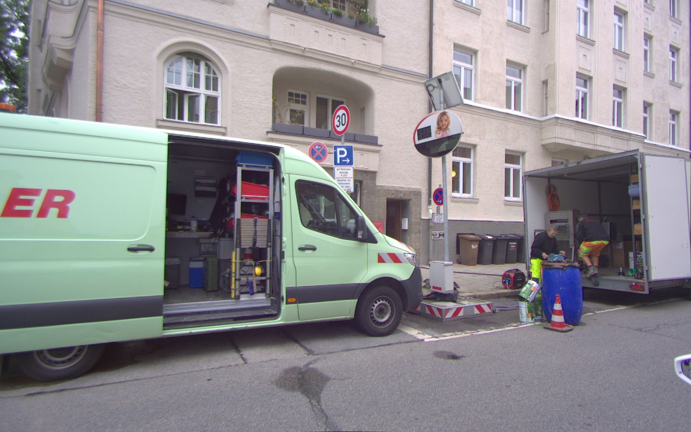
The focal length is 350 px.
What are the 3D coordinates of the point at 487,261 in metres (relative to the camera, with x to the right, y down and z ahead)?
(5.17, 1.52, 13.17)

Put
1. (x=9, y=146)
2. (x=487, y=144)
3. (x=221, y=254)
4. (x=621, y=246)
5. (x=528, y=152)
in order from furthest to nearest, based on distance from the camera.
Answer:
(x=528, y=152) > (x=487, y=144) > (x=621, y=246) > (x=221, y=254) > (x=9, y=146)

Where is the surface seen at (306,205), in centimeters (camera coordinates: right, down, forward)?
(-54, -16, 460)

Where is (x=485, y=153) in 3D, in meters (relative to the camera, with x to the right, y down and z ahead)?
(5.44, -2.49, 14.06)

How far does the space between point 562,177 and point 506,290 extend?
3.59m

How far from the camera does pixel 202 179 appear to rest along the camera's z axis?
558 centimetres

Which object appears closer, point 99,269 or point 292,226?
point 99,269

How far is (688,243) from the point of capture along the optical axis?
7200mm

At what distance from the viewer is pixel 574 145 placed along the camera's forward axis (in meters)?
15.8

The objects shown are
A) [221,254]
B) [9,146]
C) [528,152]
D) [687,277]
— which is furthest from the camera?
[528,152]

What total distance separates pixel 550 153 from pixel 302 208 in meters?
15.1

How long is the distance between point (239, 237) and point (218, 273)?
108 centimetres

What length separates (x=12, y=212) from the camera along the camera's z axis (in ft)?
10.8

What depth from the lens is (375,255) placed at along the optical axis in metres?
5.01

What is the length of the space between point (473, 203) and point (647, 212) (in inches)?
287

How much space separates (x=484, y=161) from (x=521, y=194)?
5.62 meters

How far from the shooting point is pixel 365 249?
4.91 m

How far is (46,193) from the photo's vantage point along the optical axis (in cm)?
341

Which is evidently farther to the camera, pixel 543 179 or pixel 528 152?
pixel 528 152

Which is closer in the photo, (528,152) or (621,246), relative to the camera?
(621,246)

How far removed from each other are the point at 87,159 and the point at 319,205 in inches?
101

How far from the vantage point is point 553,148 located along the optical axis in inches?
613

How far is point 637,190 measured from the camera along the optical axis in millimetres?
6555
